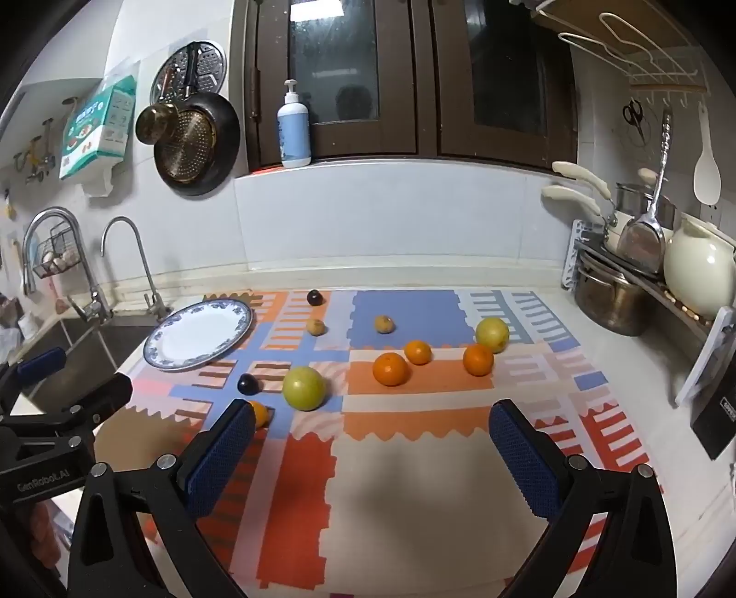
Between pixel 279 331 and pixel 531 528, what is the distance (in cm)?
42.3

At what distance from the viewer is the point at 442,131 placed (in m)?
0.47

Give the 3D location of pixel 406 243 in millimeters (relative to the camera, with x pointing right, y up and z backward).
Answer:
(66, 143, -537)

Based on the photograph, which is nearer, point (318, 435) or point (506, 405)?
point (506, 405)

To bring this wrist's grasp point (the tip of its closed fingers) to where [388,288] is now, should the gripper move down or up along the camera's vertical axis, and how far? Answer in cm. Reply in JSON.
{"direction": "up", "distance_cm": 9.1}

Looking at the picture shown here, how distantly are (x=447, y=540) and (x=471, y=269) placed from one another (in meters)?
0.48

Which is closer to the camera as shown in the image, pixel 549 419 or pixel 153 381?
pixel 549 419

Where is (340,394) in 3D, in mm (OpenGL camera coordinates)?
(-37, -90, -319)

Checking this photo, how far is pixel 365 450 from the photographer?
0.25 m

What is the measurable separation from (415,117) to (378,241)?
277mm

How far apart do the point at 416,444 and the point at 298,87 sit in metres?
0.66

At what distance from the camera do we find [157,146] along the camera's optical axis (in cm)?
37.2

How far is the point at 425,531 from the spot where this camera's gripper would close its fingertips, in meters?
0.15

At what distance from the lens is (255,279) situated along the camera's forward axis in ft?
1.85

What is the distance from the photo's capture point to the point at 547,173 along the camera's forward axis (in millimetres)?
493

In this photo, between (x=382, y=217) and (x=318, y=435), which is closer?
(x=318, y=435)

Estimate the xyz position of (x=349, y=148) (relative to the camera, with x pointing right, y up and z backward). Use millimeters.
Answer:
(-47, 338, -500)

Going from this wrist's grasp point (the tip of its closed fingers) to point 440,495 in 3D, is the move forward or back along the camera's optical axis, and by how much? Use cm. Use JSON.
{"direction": "forward", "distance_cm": 7.6}

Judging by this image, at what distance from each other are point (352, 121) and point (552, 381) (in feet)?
1.88

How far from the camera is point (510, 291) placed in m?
0.53

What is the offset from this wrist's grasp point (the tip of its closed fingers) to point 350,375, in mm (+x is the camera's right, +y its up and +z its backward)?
(-29, -37, -218)

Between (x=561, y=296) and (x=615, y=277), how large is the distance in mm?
160

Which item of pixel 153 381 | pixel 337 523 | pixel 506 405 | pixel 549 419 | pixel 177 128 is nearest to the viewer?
pixel 506 405

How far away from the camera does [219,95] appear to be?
0.35m

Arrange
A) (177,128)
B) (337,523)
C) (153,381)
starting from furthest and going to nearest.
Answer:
(177,128), (153,381), (337,523)

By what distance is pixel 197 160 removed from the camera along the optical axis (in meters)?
0.40

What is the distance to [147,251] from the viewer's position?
538mm
